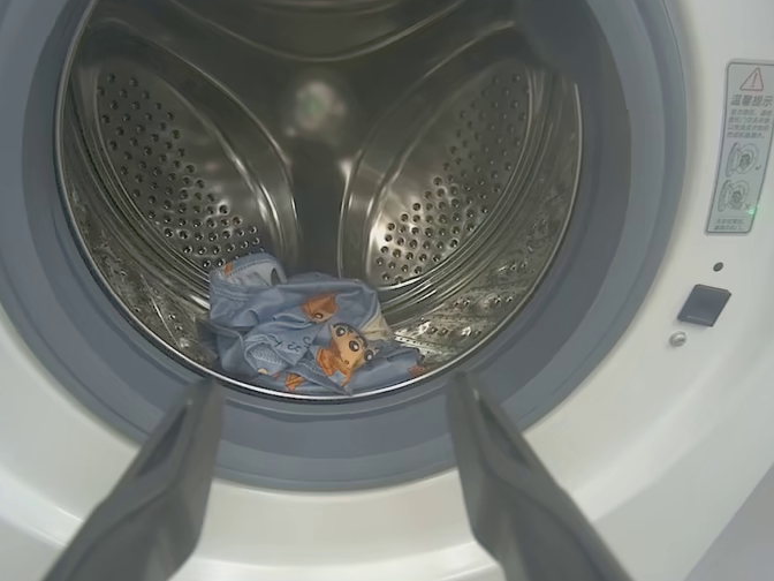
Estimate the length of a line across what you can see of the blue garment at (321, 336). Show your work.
True size ≈ 16.8 cm
Endpoints: (209, 304), (420, 365)
Size in the image = √((420 - 209)² + (365 - 304)²) = 220 px
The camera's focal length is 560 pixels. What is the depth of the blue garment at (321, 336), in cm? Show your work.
Distance = focal length · true size / size in the image = 560 · 16.8 / 220 = 42.8 cm
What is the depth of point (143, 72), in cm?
54.9
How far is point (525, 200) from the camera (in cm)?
60.5
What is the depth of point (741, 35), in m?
0.233
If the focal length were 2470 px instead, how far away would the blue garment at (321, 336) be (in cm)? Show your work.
Distance = focal length · true size / size in the image = 2470 · 16.8 / 220 = 188.6 cm
